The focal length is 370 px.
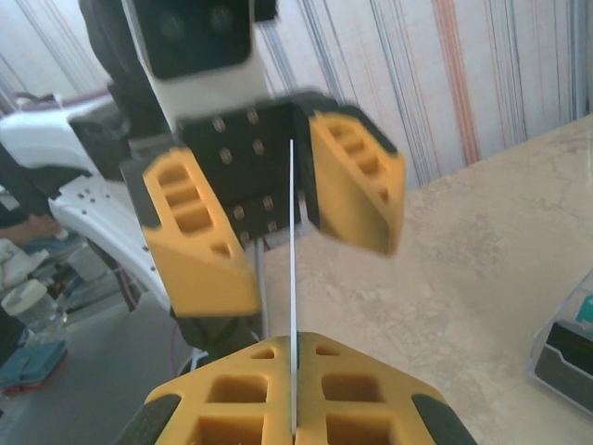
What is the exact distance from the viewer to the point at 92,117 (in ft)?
0.910

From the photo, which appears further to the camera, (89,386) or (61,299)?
(61,299)

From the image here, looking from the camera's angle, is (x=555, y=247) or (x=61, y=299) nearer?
(x=555, y=247)

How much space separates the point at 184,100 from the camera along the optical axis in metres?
0.160

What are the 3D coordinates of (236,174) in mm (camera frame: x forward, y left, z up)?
(172, 27, 21)

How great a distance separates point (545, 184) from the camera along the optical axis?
1.869ft

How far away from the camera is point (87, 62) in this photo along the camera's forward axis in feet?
2.010

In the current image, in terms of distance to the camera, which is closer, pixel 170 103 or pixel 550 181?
pixel 170 103

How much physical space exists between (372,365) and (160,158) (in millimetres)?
103

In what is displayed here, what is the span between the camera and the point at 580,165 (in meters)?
0.575

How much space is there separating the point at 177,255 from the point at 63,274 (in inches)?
43.60

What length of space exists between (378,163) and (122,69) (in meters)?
0.176

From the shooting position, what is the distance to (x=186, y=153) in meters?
0.138

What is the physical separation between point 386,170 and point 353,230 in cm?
2.8

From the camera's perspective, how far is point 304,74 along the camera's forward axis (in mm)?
658

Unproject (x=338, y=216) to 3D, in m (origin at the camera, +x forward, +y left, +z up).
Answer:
(0.156, -0.019, 0.002)

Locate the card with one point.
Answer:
(293, 277)

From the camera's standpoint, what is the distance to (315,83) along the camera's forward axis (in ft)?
2.189
